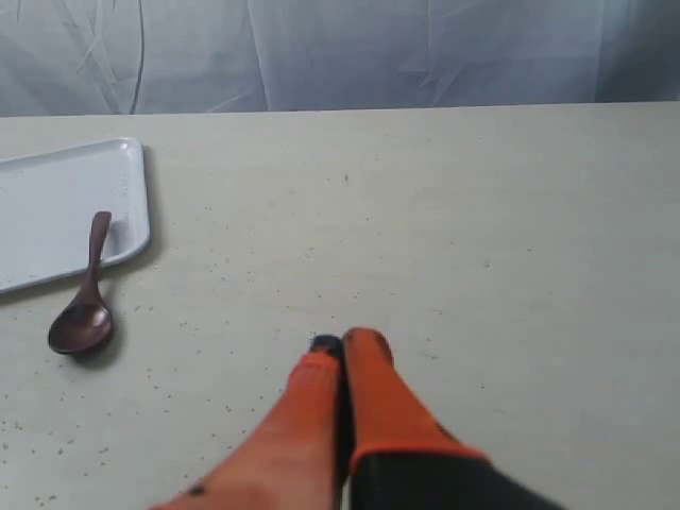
camera to the point at x=135, y=107 distance pls
Answer in a sentence.

In this image, the depth of the point at x=135, y=107 is roughly 84.7 cm.

How much is the distance from the point at x=37, y=451 to the point at x=505, y=368? Answer in a sentence.

The 3D distance between the point at x=37, y=451 and the point at x=505, y=368 comes to 27.8 cm.

Depth reading at the point at x=505, y=368? Answer in a sentence.

The point at x=505, y=368 has a depth from the camera of 32.3 cm.

The point at x=37, y=451 — depth? Answer in a sentence.

From where the picture was taken, the point at x=37, y=451 is about 30.2 cm away.

